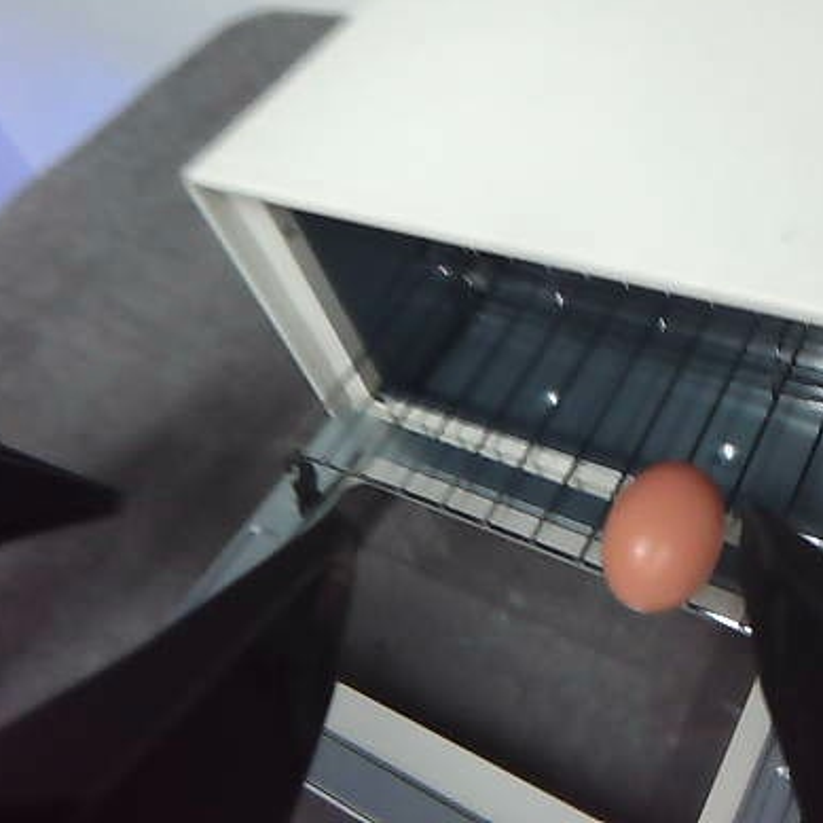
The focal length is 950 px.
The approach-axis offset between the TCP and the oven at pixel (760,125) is two hundred forty-two millimetres.
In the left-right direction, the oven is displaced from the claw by seventy-eight millimetres to the right.
